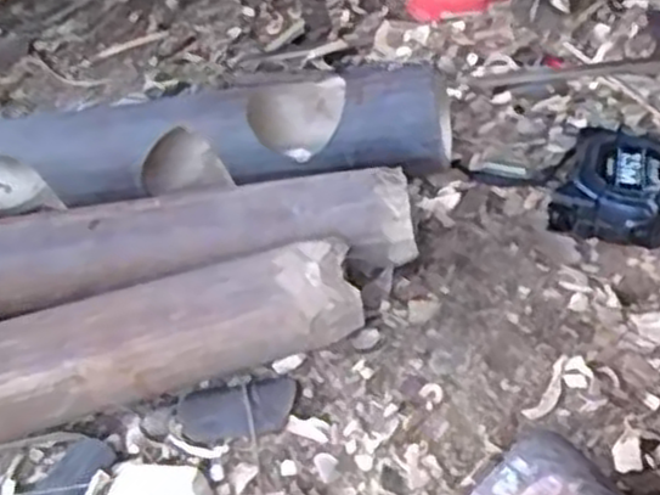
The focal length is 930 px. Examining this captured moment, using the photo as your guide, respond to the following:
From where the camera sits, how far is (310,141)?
26.78 inches

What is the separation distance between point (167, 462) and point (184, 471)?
15 millimetres

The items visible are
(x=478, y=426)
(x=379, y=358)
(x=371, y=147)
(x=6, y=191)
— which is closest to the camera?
(x=478, y=426)

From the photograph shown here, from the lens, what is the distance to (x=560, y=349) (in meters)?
0.52

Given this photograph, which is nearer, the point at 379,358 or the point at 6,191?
the point at 379,358

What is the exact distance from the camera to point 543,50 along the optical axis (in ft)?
2.57

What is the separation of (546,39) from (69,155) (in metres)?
0.40

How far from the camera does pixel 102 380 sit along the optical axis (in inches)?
19.29

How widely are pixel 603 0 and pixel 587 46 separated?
7.9 centimetres

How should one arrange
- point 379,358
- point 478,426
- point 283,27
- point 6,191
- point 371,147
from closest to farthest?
point 478,426
point 379,358
point 371,147
point 6,191
point 283,27

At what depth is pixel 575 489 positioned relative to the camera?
0.38 m

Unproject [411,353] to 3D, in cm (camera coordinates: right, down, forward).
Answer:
(4.7, 6.1, 52.9)

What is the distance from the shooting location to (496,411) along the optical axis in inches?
19.14

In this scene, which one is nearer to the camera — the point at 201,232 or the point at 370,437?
the point at 370,437

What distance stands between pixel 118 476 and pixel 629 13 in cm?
56.6

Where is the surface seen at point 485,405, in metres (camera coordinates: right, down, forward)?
(0.083, 0.084, 0.490)

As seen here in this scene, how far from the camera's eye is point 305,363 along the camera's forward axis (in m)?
0.53

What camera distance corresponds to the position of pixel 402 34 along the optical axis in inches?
32.00

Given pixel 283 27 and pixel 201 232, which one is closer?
pixel 201 232

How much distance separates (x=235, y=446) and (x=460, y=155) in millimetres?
273

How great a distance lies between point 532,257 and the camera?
22.77 inches

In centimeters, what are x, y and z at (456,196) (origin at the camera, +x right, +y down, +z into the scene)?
(8.6, -3.4, 62.2)

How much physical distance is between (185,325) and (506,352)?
17.8cm
